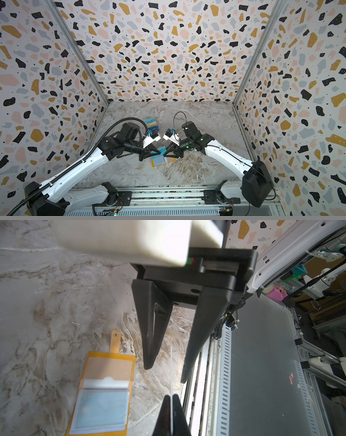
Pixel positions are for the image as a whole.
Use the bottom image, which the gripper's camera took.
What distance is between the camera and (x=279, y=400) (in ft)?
1.401

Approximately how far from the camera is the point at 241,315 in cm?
53.6

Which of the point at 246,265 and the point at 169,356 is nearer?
the point at 246,265

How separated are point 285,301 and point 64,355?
1.036 metres

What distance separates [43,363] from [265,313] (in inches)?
32.51

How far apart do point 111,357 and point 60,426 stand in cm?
14.1

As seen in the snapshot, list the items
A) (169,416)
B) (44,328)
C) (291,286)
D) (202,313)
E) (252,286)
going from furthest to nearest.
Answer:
(291,286), (252,286), (44,328), (202,313), (169,416)

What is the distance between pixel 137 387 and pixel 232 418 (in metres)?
0.276

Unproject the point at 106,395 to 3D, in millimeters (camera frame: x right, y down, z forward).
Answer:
(-134, 120, 255)

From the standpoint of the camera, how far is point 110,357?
11.43 inches

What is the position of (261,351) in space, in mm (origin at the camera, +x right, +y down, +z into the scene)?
(368, 67, 492)

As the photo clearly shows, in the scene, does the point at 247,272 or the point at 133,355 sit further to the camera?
the point at 133,355

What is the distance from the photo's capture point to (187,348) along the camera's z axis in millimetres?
104

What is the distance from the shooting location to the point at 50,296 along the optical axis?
30.5cm

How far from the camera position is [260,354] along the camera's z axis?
18.95 inches

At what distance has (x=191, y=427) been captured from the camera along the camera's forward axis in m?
0.299

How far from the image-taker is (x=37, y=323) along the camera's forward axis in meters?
0.274
